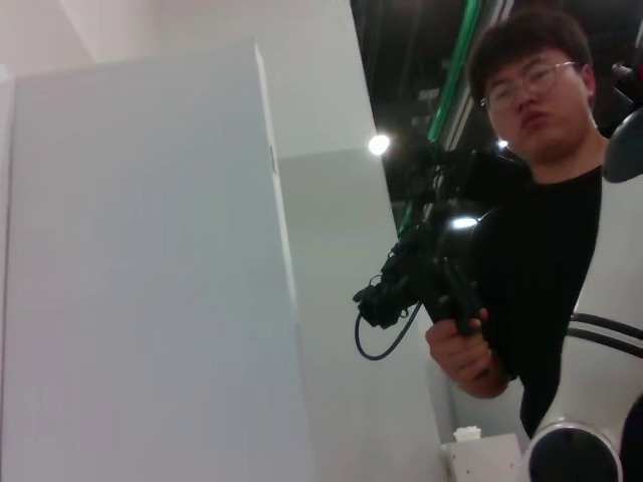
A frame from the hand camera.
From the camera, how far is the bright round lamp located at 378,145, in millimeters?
roughly 2130mm
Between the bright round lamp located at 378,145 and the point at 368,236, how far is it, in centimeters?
roughly 34.6cm
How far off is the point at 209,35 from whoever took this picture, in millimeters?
roughly 2309mm
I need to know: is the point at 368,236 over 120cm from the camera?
yep
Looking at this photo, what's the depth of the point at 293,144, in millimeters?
roughly 2134mm
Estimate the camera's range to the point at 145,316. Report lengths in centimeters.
roughly 81.0cm
